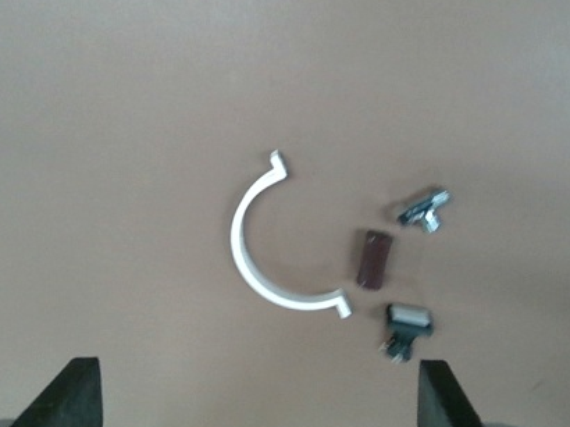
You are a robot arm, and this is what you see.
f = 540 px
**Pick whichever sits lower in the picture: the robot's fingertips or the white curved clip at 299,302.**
the robot's fingertips

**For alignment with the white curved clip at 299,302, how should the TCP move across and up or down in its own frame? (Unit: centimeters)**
right: 1.6 centimeters, then down: 10.5 centimeters

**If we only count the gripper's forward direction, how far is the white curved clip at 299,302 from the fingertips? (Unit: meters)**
about 0.432 meters

